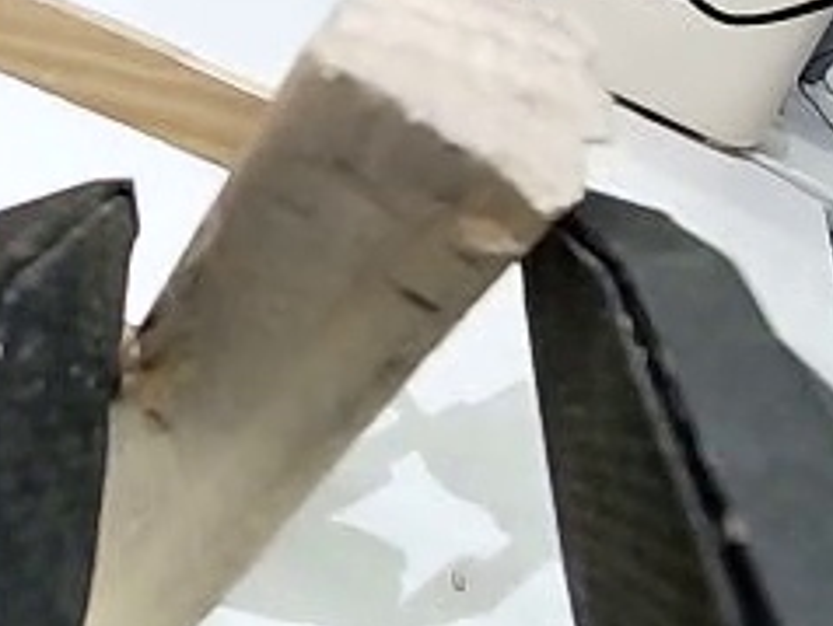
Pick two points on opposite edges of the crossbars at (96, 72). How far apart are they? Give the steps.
Actual span ≈ 1.9 cm
Endpoints: (82, 107), (117, 23)
Span in the image = √((117 − 82)² + (107 − 23)²) = 91 px
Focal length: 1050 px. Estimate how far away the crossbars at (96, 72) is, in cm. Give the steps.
Depth = focal length × actual span ÷ span in the image = 1050 × 1.9 ÷ 91 = 21.9 cm
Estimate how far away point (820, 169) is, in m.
0.924
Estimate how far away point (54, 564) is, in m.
0.078
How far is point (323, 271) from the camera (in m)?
0.096
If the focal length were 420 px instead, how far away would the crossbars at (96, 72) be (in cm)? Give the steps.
Depth = focal length × actual span ÷ span in the image = 420 × 1.9 ÷ 91 = 8.8 cm
